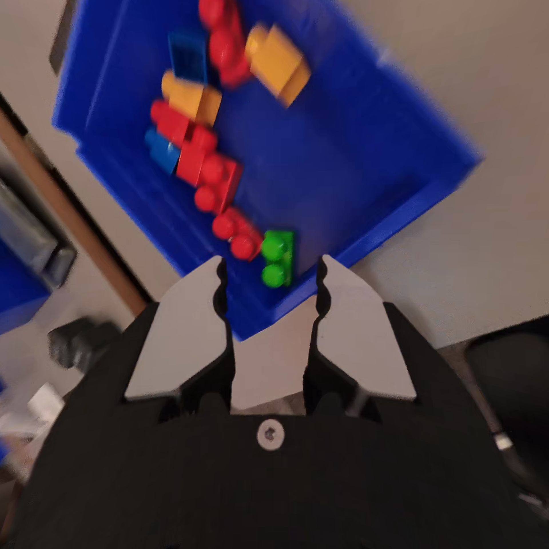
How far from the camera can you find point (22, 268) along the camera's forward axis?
1.474 ft

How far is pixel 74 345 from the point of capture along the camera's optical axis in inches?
15.00

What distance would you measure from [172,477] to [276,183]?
260mm

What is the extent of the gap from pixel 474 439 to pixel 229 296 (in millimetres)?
209

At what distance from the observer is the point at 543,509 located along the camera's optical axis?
0.92m

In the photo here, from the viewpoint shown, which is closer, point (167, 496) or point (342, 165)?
point (167, 496)

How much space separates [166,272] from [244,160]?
0.22m

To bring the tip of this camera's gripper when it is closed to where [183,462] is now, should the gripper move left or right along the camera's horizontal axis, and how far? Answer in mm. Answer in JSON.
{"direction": "left", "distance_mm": 17}

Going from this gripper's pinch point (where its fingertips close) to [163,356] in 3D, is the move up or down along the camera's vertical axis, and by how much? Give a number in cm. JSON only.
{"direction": "down", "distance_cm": 3.4}

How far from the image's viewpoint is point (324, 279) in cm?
10.4

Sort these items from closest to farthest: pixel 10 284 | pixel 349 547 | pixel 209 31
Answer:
pixel 349 547 → pixel 209 31 → pixel 10 284

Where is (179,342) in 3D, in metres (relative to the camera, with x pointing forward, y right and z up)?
(0.074, -0.030, -0.022)

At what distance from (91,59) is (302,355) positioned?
0.38m

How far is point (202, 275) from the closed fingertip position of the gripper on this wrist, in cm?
5.0

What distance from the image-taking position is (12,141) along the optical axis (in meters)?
0.39

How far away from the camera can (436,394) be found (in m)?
0.06

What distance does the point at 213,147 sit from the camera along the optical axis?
25.7 cm

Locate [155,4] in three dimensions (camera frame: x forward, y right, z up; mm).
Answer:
(199, -102, 233)

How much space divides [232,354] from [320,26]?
0.20 meters

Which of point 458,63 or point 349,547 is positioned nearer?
point 349,547

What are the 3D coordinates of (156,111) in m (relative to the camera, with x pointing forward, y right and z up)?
(0.254, -0.130, 0.180)

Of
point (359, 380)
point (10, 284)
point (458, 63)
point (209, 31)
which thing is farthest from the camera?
point (10, 284)

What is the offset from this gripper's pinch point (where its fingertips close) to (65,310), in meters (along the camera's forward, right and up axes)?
(0.331, -0.429, -0.083)

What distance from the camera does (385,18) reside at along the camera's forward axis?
0.625 ft

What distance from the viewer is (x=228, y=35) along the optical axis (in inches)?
7.93

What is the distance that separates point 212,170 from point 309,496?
260 millimetres

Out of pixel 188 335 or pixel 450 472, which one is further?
pixel 188 335
